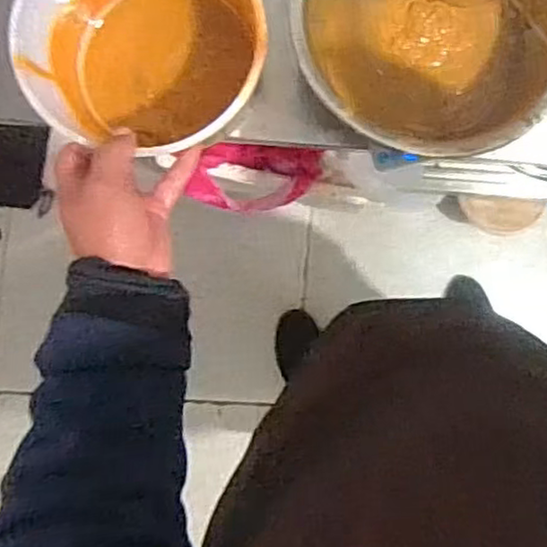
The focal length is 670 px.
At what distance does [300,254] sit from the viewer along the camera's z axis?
1402mm

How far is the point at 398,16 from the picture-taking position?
571mm

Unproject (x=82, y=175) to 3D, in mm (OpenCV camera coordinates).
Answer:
(-128, -72, 485)

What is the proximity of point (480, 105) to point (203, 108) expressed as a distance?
0.835ft

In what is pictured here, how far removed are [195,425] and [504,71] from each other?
1.017 m

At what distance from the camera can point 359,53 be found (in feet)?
1.910

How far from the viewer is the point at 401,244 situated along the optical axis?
1381 mm

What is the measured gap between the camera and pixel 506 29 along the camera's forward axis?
54.7cm

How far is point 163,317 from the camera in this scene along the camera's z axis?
0.472 meters

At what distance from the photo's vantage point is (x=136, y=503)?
17.13 inches

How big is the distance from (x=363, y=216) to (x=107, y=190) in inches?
37.59

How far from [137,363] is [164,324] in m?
0.030

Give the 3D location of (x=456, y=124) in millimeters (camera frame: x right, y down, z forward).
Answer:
(169, -138, 582)

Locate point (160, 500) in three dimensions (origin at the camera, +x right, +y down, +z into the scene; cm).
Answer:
(-6.3, 13.2, 44.4)

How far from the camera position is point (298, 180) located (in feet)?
3.227

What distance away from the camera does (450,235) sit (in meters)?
1.350
